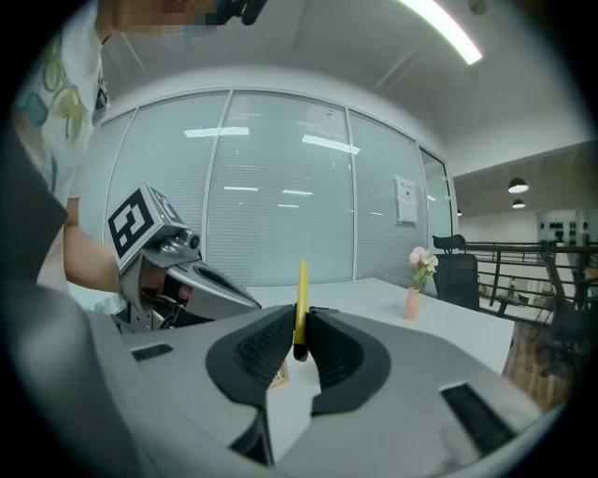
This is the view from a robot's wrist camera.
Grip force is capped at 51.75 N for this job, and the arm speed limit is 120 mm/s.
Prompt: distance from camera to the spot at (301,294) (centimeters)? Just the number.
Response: 12.5

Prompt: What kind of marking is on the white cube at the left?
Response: A black-and-white square fiducial marker

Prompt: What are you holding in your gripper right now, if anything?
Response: A thin, upright yellow object

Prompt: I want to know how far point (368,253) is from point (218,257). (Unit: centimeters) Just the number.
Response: 119.2

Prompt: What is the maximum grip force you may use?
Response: 51.75 N

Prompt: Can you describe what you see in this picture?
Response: A gripper with black fingers holds a thin yellow object near a white table with flowers in a pink vase, while a person with another gripper device stands at the left in an office with glass partitions.

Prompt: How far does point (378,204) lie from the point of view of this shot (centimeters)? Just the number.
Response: 119.4

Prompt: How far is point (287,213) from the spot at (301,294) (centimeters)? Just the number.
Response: 90.1

